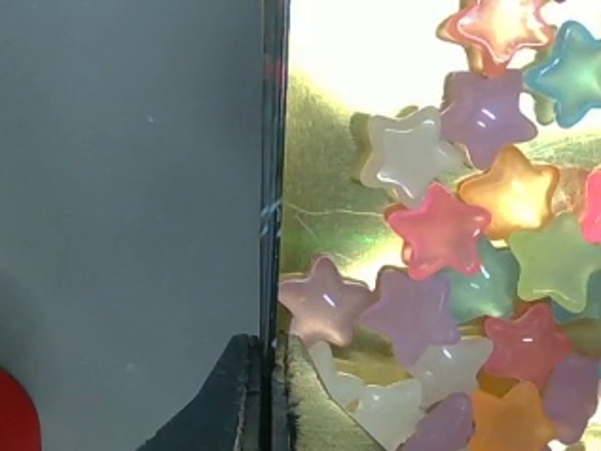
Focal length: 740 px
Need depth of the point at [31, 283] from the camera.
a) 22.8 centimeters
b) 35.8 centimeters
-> a
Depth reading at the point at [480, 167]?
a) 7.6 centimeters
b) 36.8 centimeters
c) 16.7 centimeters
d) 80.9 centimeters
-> c
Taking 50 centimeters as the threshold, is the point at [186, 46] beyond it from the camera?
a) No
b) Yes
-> a
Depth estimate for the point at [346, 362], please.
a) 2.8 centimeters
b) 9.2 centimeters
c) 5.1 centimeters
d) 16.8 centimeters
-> d
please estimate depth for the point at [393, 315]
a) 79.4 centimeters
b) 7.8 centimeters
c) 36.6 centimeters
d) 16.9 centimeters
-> d
